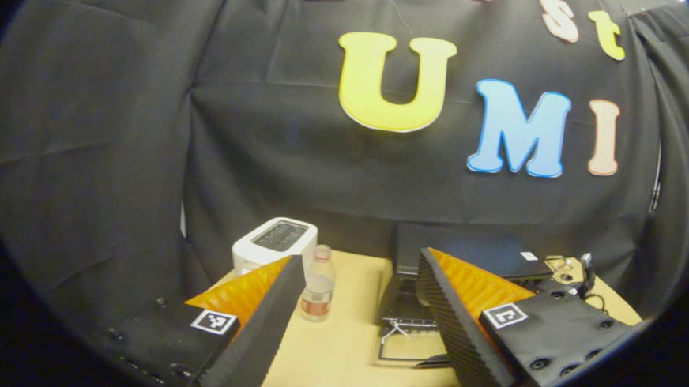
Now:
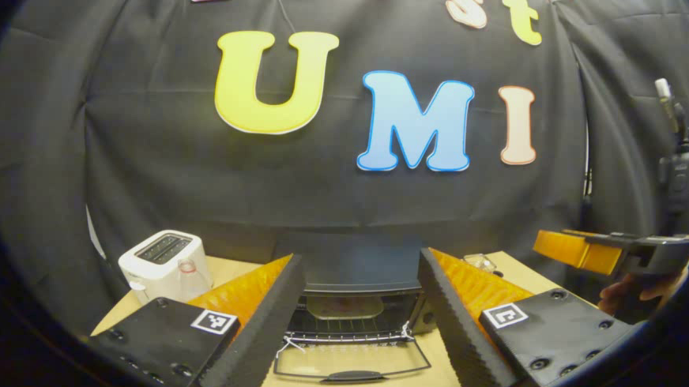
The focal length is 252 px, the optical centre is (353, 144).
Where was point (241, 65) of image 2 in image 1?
[365, 65]
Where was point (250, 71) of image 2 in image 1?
[375, 71]
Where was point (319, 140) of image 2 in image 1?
[433, 140]
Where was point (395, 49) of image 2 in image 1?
[502, 58]
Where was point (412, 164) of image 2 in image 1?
[514, 168]
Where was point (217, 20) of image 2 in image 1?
[334, 19]
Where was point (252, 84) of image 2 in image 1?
[377, 83]
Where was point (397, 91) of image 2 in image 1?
[507, 99]
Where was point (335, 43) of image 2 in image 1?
[453, 50]
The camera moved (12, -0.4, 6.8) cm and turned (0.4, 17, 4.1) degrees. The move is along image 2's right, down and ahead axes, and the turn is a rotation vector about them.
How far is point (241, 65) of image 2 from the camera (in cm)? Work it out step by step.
Match in image 1: (365, 65)
Lens distortion: too large to triangulate
Depth ≈ 63.8 cm
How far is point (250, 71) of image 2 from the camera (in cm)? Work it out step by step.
Match in image 1: (375, 71)
Lens distortion: too large to triangulate
Depth ≈ 64.3 cm
